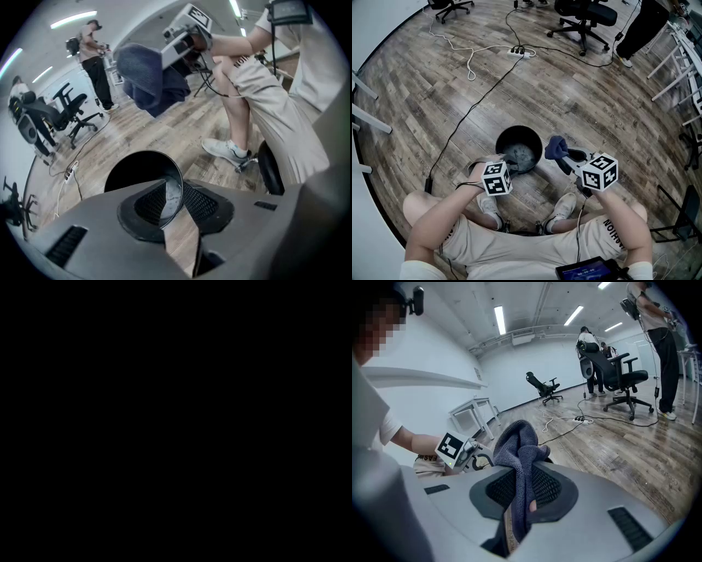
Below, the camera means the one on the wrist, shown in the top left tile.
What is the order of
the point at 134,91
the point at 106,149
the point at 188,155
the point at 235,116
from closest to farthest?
the point at 134,91, the point at 235,116, the point at 188,155, the point at 106,149

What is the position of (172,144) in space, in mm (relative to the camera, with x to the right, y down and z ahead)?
(-25, 32, 585)

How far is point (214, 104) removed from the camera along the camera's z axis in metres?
0.908

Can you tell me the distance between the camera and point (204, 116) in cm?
76.8

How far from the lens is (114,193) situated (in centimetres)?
5.1

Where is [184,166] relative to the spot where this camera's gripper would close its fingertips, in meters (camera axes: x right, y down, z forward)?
(0.045, 0.106, 0.354)

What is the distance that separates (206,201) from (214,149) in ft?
1.538

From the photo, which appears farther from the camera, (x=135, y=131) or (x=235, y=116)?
(x=135, y=131)

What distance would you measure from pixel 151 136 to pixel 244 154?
25.31 inches

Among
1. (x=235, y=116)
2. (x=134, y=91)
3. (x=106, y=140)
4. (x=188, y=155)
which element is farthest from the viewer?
(x=106, y=140)

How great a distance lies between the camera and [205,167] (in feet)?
1.461

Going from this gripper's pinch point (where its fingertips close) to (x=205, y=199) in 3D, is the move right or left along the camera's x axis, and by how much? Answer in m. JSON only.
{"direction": "right", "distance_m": 0.019}

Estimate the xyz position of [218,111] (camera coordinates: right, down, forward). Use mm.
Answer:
(451, -306, 810)

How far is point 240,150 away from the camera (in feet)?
1.188

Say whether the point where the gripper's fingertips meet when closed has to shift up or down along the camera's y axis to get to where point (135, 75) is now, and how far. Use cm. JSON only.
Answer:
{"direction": "up", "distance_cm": 15.2}

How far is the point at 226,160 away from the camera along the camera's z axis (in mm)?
458

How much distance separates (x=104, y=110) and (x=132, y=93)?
1.745 meters

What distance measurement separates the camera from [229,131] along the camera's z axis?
0.604m

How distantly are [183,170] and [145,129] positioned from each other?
0.507 meters

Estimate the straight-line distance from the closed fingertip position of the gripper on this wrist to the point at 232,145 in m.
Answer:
0.398

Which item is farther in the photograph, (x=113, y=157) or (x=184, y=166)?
(x=113, y=157)

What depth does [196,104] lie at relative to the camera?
3.091 feet

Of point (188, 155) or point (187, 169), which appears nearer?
point (187, 169)

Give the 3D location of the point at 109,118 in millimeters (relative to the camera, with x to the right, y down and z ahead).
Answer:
(-951, -297, 980)

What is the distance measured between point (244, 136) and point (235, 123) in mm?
86

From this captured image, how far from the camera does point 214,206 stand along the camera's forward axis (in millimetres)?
52

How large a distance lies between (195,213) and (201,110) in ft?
2.961
